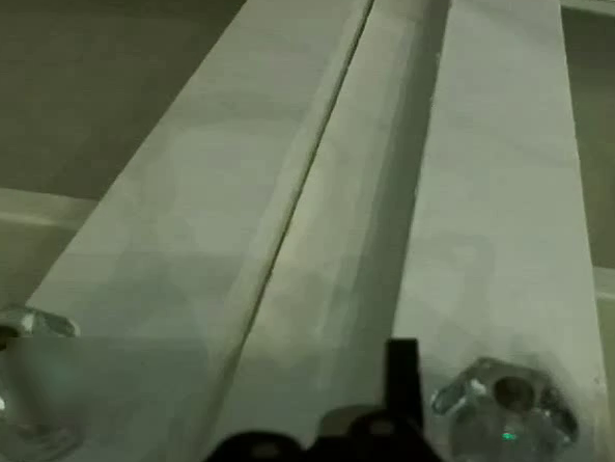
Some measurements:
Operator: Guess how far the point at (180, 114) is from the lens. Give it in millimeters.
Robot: around 318 millimeters
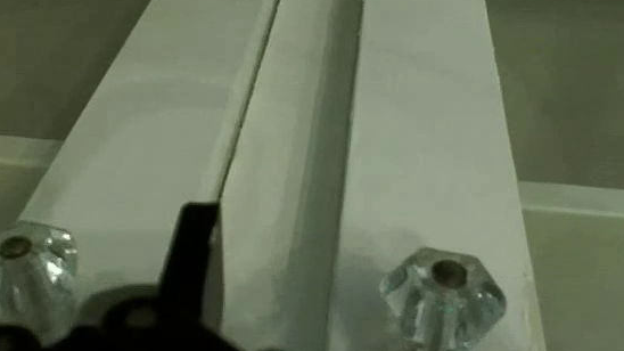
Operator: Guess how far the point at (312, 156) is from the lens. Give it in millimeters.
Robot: around 335 millimeters
